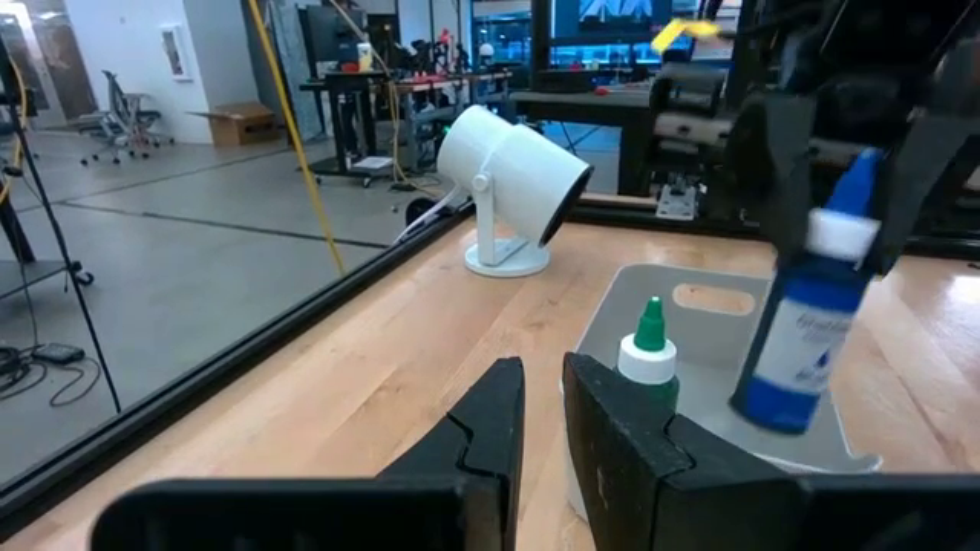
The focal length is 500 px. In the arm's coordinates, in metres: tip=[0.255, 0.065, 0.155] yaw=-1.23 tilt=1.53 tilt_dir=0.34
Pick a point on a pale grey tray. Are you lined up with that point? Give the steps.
Pale grey tray: at (720, 314)
Going straight down, the gripper lands: below the image
Gap right in the image: about 0.161 m
Gap up in the image: about 0.246 m
Image right, in the arm's axes = (cos(yaw), sin(yaw)) = (cos(-1.23), sin(-1.23)) = (0.334, -0.942)
Image up, in the arm's axes = (-sin(yaw), cos(yaw)) = (0.942, 0.334)
Move = gap right * image right + gap up * image up = 0.161 * (0.334, -0.942) + 0.246 * (0.942, 0.334) = (0.286, -0.069) m
Target = tip + move = (0.255, 0.065) + (0.286, -0.069) = (0.541, -0.004) m
Length of the move = sqrt(0.286^2 + (-0.069)^2) = 0.294 m
Lined up (within 0.02 m)? 0.294 >= 0.02, so no
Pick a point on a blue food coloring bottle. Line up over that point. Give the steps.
Blue food coloring bottle: at (800, 329)
Going straight down, the gripper lands: below the image
Gap right in the image: about 0.114 m
Gap up in the image: about 0.085 m
Image right, in the arm's axes = (cos(yaw), sin(yaw)) = (cos(-1.23), sin(-1.23)) = (0.334, -0.942)
Image up, in the arm's axes = (-sin(yaw), cos(yaw)) = (0.942, 0.334)
Move = gap right * image right + gap up * image up = 0.114 * (0.334, -0.942) + 0.085 * (0.942, 0.334) = (0.118, -0.079) m
Target = tip + move = (0.255, 0.065) + (0.118, -0.079) = (0.373, -0.014) m
Length of the move = sqrt(0.118^2 + (-0.079)^2) = 0.142 m
Lined up to begin with (within 0.02 m)? 0.142 >= 0.02, so no
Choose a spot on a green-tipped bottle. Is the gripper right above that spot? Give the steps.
Green-tipped bottle: at (650, 360)
Going straight down, the gripper lands: below the image
Gap right in the image: about 0.063 m
Gap up in the image: about 0.110 m
Image right, in the arm's axes = (cos(yaw), sin(yaw)) = (cos(-1.23), sin(-1.23)) = (0.334, -0.942)
Image up, in the arm's axes = (-sin(yaw), cos(yaw)) = (0.942, 0.334)
Move = gap right * image right + gap up * image up = 0.063 * (0.334, -0.942) + 0.110 * (0.942, 0.334) = (0.125, -0.023) m
Target = tip + move = (0.255, 0.065) + (0.125, -0.023) = (0.380, 0.042) m
Length of the move = sqrt(0.125^2 + (-0.023)^2) = 0.127 m
Lined up (within 0.02 m)? 0.127 >= 0.02, so no
